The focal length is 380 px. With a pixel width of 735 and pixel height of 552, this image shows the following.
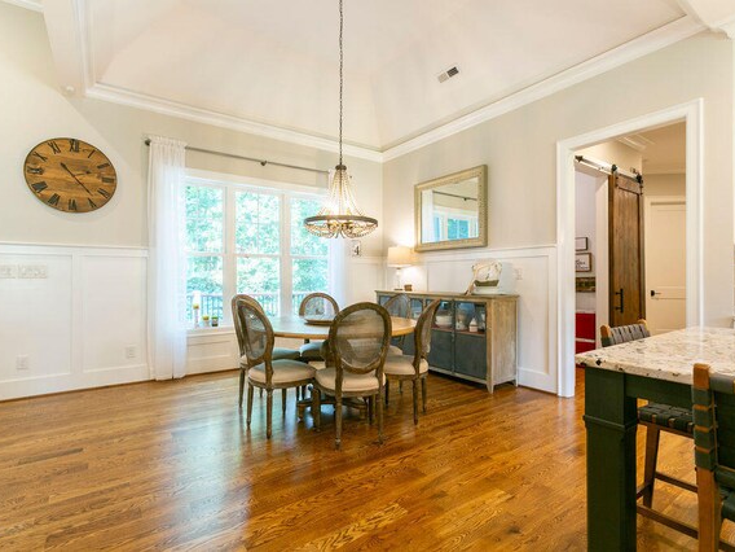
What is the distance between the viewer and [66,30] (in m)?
2.84

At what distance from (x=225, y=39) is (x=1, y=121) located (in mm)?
2294

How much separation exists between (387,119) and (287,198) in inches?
73.5

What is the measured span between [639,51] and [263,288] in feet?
15.0

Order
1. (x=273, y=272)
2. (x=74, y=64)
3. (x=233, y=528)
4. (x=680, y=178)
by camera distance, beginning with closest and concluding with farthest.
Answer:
(x=233, y=528)
(x=74, y=64)
(x=273, y=272)
(x=680, y=178)

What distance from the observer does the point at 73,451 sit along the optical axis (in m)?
2.49

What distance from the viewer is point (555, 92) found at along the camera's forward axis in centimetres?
387

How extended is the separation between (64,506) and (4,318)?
8.57ft

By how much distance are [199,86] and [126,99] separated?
79 centimetres

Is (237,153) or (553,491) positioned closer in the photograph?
(553,491)

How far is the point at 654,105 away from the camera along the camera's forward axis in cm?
321

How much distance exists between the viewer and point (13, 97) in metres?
3.54

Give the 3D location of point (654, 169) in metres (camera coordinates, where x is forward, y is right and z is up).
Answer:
(6.51, 4.75, 1.77)

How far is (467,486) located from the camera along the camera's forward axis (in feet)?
7.05

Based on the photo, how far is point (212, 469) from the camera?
7.50 ft

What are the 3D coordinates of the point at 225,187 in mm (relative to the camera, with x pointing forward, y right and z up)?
(4788, -1792, 1118)

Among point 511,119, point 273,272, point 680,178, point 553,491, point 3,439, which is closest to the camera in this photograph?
point 553,491

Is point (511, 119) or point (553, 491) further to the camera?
point (511, 119)

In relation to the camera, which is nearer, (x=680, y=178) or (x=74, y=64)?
(x=74, y=64)

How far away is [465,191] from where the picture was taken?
473cm

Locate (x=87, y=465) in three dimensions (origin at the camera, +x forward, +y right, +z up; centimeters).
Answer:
(231, -172, -116)

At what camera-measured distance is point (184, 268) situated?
4372mm

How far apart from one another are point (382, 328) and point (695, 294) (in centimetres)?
238
